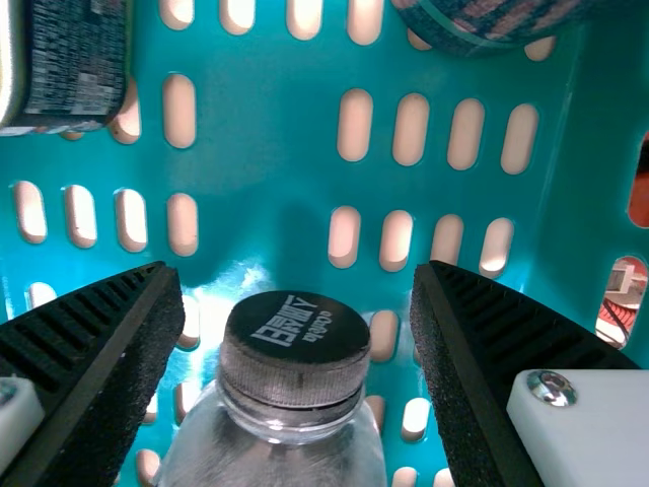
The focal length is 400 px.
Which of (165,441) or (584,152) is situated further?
(165,441)

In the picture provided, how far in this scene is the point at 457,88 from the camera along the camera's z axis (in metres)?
0.123

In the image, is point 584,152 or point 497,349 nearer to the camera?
point 497,349

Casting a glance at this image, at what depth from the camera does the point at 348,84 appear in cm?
12.2

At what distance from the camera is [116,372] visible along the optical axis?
78mm

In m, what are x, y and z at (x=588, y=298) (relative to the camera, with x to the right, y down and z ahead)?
(0.077, 0.018, 0.114)

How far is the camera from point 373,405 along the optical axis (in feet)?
0.516

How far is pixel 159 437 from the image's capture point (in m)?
0.163

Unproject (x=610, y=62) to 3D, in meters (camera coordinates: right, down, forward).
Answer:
(0.079, -0.049, 0.109)

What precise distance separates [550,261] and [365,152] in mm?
71

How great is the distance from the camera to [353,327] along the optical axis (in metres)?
0.107

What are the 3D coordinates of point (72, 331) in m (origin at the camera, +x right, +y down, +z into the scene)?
(-0.055, 0.020, 0.085)

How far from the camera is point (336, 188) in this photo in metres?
0.132

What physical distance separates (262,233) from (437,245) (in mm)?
61

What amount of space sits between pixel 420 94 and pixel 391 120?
0.011 m

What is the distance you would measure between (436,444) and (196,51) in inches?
6.77

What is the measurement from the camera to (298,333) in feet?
0.330

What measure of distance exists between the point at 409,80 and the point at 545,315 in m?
0.077

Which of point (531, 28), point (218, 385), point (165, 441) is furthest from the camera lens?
point (165, 441)

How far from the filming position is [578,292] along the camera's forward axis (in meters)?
0.118

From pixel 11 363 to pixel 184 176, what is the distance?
0.072 meters

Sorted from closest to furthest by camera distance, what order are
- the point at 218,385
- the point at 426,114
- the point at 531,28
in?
the point at 531,28 → the point at 218,385 → the point at 426,114

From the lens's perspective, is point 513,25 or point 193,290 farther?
point 193,290
